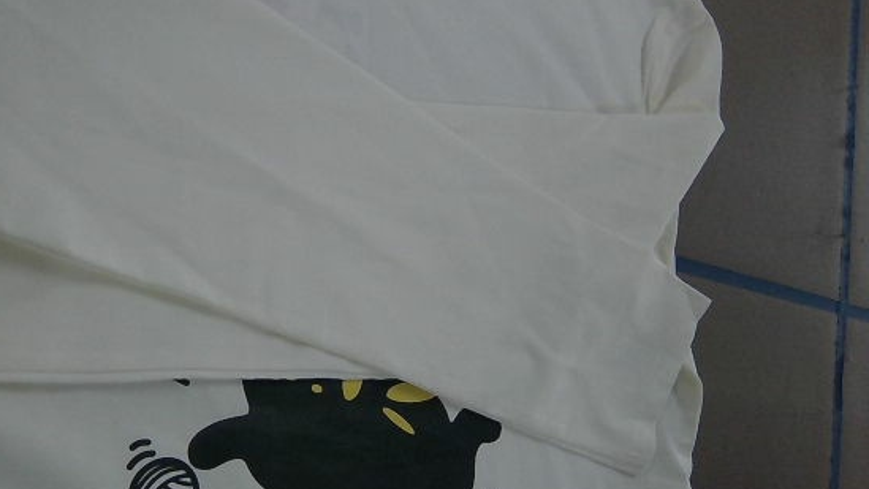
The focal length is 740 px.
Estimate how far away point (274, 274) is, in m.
0.339
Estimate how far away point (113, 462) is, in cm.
30.3
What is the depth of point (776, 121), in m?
0.524
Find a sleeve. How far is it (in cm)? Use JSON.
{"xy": [106, 106], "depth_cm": 30.9}
